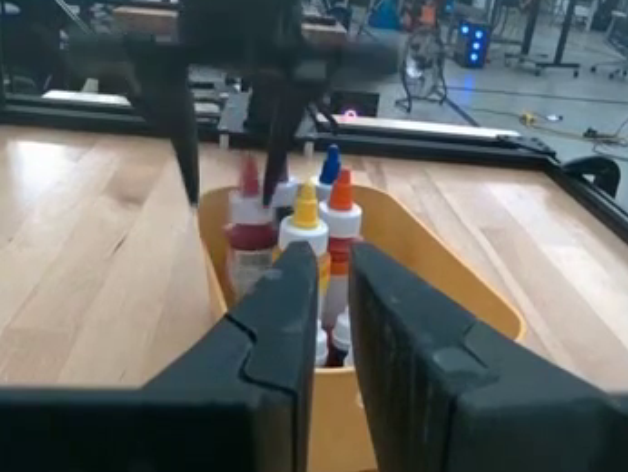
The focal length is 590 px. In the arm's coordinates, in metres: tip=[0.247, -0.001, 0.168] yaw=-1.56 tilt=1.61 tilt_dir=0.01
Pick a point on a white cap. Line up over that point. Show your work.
White cap: at (342, 220)
Spot straight below the gripper: below the picture
Offset right in the picture ≈ 0.036 m
Offset up in the picture ≈ 0.210 m
Picture right, in the arm's axes = (cos(yaw), sin(yaw)) = (cos(-1.56), sin(-1.56)) = (0.011, -1.000)
Picture up, in the arm's axes = (-sin(yaw), cos(yaw)) = (1.000, 0.011)
Move = offset right × picture right + offset up × picture up = 0.036 × (0.011, -1.000) + 0.210 × (1.000, 0.011) = (0.210, -0.034) m
New position = tip + move = (0.247, -0.001) + (0.210, -0.034) = (0.457, -0.035) m
Length of the move = √(0.210² + (-0.034)²) = 0.213 m
Lined up before the move (within 0.02 m)? 0.213 ≥ 0.02, so no
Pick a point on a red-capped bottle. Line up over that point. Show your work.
Red-capped bottle: at (249, 231)
Spot straight below the gripper: below the picture
Offset right in the picture ≈ -0.015 m
Offset up in the picture ≈ 0.237 m
Picture right, in the arm's axes = (cos(yaw), sin(yaw)) = (cos(-1.56), sin(-1.56)) = (0.011, -1.000)
Picture up, in the arm's axes = (-sin(yaw), cos(yaw)) = (1.000, 0.011)
Move = offset right × picture right + offset up × picture up = -0.015 × (0.011, -1.000) + 0.237 × (1.000, 0.011) = (0.237, 0.018) m
New position = tip + move = (0.247, -0.001) + (0.237, 0.018) = (0.484, 0.017) m
Length of the move = √(0.237² + 0.018²) = 0.238 m
Lined up before the move (within 0.02 m)? 0.238 ≥ 0.02, so no
